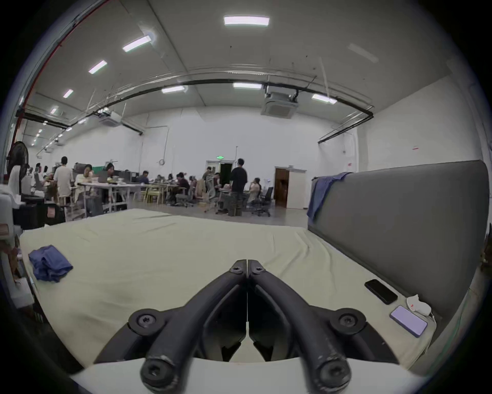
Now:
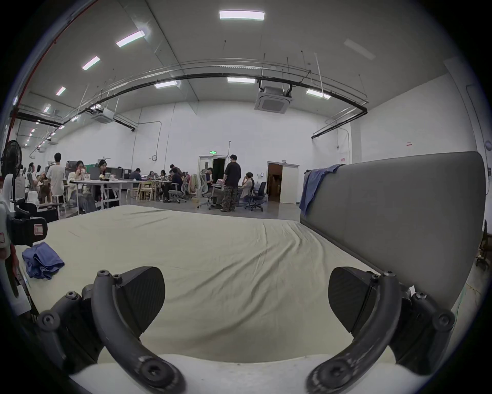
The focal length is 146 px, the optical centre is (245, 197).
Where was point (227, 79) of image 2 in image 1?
[234, 85]
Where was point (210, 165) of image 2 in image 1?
[217, 170]
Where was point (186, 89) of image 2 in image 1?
[192, 95]
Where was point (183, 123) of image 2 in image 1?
[190, 128]
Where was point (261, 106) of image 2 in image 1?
[267, 112]
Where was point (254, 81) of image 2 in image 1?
[260, 86]
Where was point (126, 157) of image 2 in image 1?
[133, 160]
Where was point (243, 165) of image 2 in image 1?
[249, 170]
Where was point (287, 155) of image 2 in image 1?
[293, 159]
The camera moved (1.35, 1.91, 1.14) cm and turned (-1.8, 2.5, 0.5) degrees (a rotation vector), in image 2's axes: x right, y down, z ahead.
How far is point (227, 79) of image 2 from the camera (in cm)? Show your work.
In image 1: (234, 85)
Lens distortion: too large to triangulate
Depth ≈ 482.2 cm
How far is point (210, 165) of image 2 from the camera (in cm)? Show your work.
In image 1: (217, 170)
Lens distortion: small
Corrected for the turn = (217, 170) rotated by (1.8, -2.5, -0.5) degrees = (210, 165)
Shift in x = 210 − 210 = 0 px, too small to triangulate
Depth ≈ 721.8 cm
